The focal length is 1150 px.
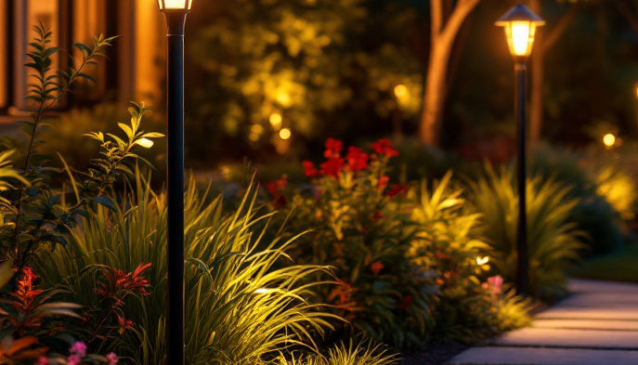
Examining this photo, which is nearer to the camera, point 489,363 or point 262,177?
point 489,363

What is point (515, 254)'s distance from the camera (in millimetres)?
8319

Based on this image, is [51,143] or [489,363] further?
[51,143]

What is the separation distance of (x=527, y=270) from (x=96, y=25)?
5.15 m

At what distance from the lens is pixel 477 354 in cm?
621

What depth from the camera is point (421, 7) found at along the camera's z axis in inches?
748

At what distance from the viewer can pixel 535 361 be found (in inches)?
233

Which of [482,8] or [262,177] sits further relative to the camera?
[482,8]

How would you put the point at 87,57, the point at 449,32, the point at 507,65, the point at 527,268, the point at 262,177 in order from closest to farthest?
the point at 87,57 → the point at 527,268 → the point at 262,177 → the point at 449,32 → the point at 507,65

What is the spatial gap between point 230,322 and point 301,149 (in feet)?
32.7

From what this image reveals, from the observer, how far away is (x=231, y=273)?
5023 mm

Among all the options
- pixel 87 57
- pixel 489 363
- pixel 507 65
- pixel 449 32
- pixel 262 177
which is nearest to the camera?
pixel 87 57

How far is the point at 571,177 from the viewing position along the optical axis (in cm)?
1154

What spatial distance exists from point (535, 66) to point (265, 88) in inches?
161

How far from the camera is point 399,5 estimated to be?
16973mm

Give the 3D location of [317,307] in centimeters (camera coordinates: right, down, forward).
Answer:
(-1, 66, 610)

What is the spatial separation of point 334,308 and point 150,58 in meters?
6.01

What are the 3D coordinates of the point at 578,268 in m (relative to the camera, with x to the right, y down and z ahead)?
(2.20, 0.73, 9.67)

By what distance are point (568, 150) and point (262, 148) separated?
4.05 meters

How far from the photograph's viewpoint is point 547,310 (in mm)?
7709

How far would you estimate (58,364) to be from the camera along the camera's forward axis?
373 cm

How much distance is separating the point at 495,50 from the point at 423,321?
1324cm

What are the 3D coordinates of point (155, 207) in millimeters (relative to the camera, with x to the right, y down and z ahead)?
(-746, 113, 5311)
